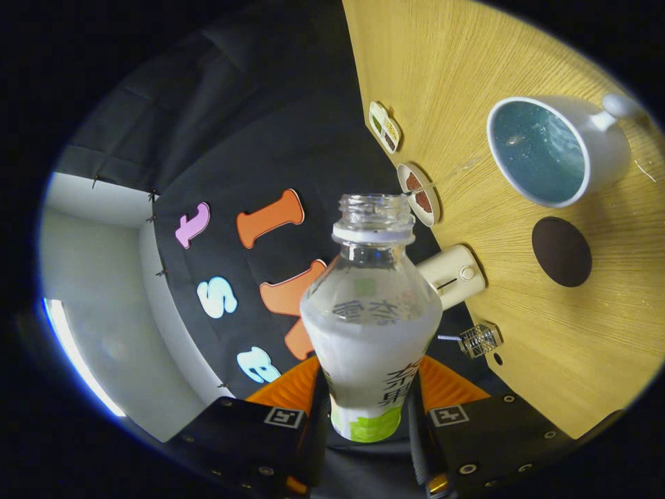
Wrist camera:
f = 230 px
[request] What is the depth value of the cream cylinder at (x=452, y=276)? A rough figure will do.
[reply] 41 centimeters
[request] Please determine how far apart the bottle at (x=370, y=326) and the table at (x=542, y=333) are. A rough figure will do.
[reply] 40 centimeters
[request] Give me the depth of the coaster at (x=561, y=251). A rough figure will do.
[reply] 17 centimeters
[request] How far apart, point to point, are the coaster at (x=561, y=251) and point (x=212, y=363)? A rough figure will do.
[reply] 145 centimeters
